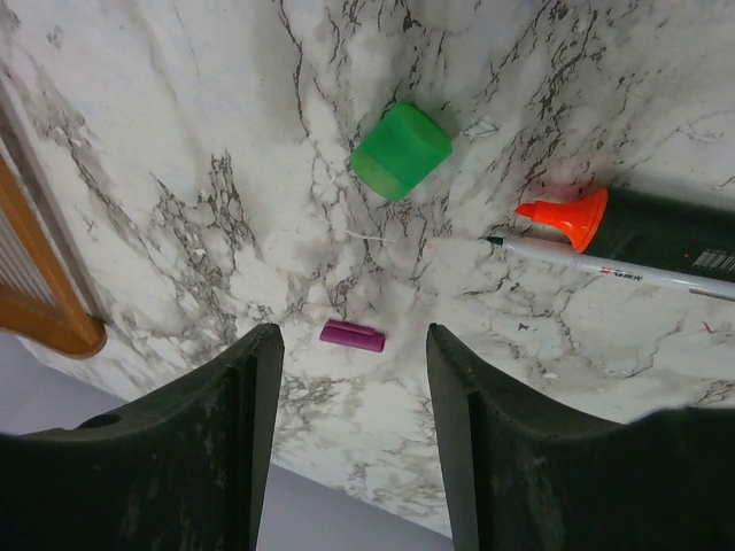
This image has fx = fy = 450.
[request] How wide does the hand have to open to take the green cap at [407, 146]?
[reply] 3.4 centimeters
[request] Please compare the magenta-purple cap at [346, 333] and the green cap at [407, 146] and say which is nearer to the camera.
[reply] the green cap
[request] What is the distance between the camera and the pen at [557, 253]?
[reply] 18.0 centimeters
